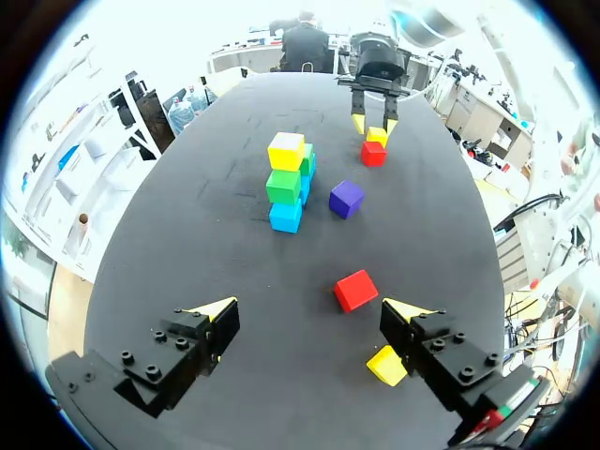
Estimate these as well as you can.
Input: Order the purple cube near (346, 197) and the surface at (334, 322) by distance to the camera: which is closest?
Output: the surface at (334, 322)
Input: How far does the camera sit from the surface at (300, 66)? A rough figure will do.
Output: roughly 140 centimeters
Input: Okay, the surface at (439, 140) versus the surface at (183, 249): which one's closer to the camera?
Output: the surface at (183, 249)
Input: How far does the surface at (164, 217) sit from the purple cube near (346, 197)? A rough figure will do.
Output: roughly 27 centimeters
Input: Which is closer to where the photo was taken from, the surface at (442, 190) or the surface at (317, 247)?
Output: the surface at (317, 247)
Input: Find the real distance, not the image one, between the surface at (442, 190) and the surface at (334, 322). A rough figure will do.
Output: roughly 27 centimeters
